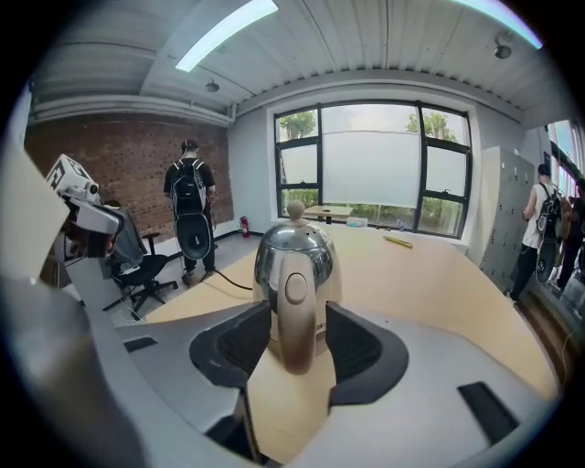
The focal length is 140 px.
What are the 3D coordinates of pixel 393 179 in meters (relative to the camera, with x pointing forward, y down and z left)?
(1.870, -0.891, -1.592)

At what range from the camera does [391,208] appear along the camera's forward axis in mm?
2030

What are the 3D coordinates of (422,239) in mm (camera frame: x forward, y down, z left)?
(668, 27, -783)

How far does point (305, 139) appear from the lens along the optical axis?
2.21m

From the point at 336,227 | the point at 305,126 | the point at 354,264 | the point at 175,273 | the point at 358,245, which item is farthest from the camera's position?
the point at 305,126

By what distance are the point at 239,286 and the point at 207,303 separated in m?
0.09

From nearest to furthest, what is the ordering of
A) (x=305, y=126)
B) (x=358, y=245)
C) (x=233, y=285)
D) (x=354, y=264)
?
(x=233, y=285)
(x=354, y=264)
(x=358, y=245)
(x=305, y=126)

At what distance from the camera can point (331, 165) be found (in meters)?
2.23

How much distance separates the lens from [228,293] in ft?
1.10

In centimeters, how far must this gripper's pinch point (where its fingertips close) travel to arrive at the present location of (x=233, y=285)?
32.8

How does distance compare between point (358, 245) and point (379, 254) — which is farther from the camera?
point (358, 245)

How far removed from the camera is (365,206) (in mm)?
2214

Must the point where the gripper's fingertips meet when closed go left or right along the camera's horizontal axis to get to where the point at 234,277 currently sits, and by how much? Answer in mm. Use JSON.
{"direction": "left", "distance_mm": 184}

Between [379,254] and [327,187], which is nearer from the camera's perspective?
[379,254]

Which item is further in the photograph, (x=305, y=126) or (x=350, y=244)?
(x=305, y=126)

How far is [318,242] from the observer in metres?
0.17

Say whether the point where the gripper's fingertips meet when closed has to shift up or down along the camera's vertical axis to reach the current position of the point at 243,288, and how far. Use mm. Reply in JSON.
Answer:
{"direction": "down", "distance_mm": 96}

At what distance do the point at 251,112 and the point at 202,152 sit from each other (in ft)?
4.10

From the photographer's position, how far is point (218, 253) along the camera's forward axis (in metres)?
2.31

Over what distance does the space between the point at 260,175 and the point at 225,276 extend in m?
2.60

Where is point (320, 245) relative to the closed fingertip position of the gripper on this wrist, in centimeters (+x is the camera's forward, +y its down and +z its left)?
(6.5, -3.9, -3.9)

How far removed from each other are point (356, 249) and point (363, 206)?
1.95 m

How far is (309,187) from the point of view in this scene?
2502mm

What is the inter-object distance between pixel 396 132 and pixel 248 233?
3394mm

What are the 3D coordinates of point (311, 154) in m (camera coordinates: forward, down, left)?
(2.285, -1.462, -0.294)

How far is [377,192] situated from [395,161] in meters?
0.59

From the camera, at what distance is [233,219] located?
10.310 ft
